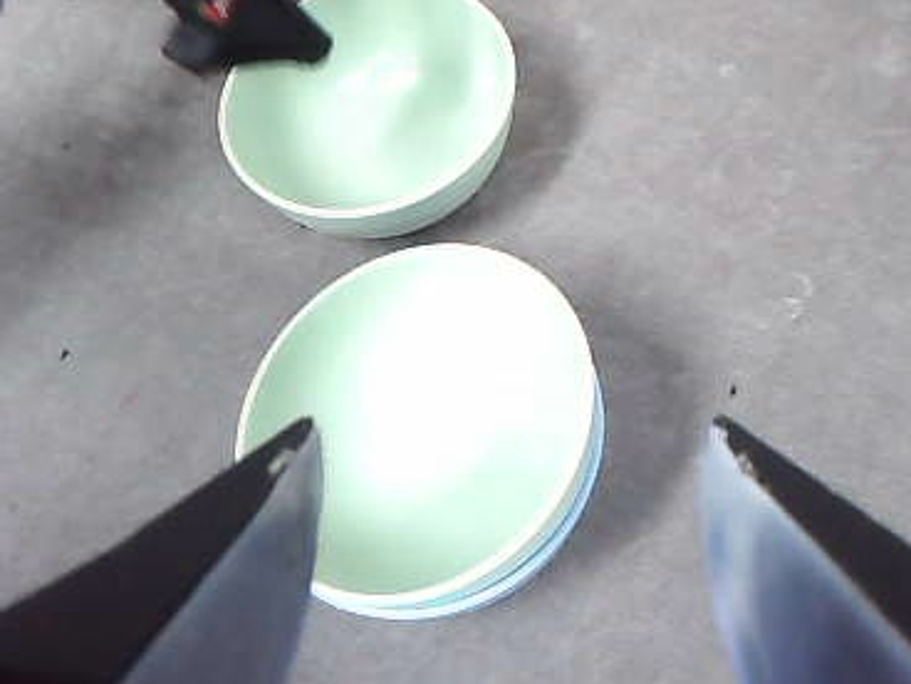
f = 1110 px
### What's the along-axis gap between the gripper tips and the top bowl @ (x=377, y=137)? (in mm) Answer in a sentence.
In the gripper's forward direction, the gap from the tips to the top bowl @ (x=377, y=137) measures 403 mm.

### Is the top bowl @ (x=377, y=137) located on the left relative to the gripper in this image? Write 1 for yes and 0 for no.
1

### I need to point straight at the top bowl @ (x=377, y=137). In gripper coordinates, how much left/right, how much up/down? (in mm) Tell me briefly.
The gripper should go 65 mm left and 80 mm down.

